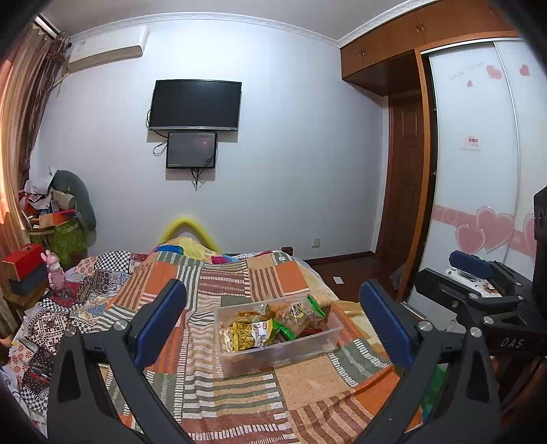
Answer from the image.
yellow bag position in the image:
[244, 333]
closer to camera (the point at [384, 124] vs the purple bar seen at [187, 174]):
Not in this picture
